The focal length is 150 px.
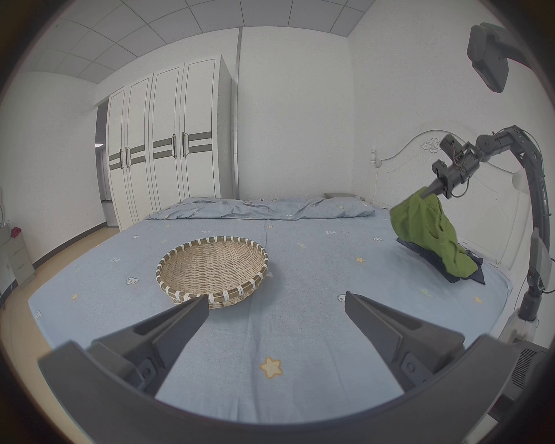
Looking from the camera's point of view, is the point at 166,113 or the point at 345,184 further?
the point at 345,184

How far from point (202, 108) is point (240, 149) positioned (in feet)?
2.26

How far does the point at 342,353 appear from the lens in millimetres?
194

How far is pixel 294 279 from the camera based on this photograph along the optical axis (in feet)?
1.29

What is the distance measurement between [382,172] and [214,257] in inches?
59.60

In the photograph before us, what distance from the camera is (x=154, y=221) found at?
84.5 centimetres

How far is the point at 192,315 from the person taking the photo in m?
0.07

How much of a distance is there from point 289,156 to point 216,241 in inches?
64.19

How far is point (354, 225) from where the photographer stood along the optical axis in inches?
31.63

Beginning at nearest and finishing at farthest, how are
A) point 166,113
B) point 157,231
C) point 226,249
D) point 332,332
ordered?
point 332,332 → point 226,249 → point 157,231 → point 166,113

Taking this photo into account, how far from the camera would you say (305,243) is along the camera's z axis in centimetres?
59.3

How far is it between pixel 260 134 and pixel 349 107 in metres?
1.26

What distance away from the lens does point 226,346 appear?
20.9 centimetres

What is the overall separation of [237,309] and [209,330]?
7.5 centimetres

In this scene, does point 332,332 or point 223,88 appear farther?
point 223,88

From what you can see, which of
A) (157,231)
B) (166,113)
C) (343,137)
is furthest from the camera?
(343,137)

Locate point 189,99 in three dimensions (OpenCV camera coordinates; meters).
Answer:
(-0.840, -1.167, 1.042)

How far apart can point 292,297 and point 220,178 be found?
4.404 ft

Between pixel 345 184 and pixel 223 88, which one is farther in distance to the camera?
pixel 345 184

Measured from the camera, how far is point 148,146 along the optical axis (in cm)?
114.0

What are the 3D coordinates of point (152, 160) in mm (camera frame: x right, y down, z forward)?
(-1295, -641, 1191)

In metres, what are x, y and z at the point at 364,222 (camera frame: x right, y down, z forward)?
(0.543, -0.002, 0.853)

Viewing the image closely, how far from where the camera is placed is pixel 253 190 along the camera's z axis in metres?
1.90
